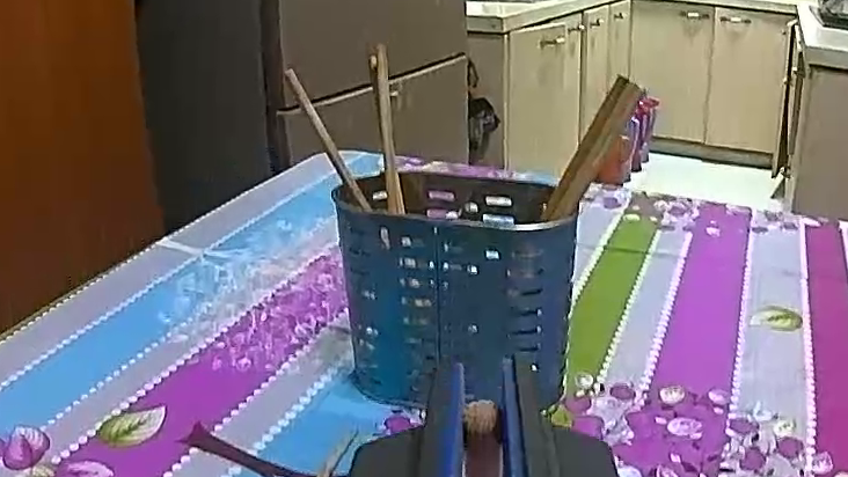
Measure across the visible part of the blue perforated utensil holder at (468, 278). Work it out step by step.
Physical size ≈ 14.0 cm
Opposite edges: (346, 289), (570, 289)
Apparent size = 570 − 346 = 224 px
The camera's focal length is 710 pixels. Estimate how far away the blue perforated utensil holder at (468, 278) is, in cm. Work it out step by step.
Distance from the camera = focal length × physical size / apparent size = 710 × 14.0 / 224 = 44.4 cm
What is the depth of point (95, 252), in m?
1.060
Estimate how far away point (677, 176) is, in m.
3.084
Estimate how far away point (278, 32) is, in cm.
103.6
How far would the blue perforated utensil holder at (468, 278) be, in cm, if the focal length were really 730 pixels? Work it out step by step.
Distance from the camera = focal length × physical size / apparent size = 730 × 14.0 / 224 = 45.6 cm
